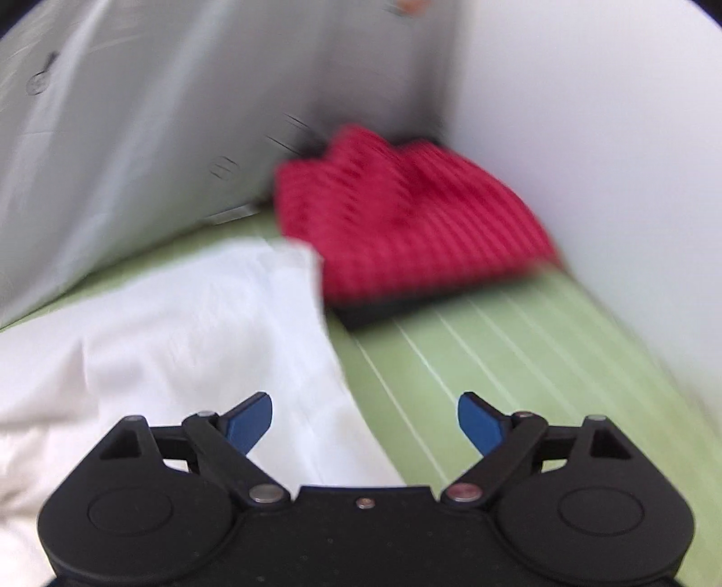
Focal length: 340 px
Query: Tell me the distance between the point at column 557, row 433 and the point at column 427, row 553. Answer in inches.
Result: 2
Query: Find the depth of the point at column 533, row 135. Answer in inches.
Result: 13
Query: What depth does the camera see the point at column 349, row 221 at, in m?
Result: 0.28
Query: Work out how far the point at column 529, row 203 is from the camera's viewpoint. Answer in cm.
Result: 37
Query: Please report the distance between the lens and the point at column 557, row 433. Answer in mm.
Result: 77
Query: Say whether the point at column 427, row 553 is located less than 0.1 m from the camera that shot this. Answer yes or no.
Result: yes
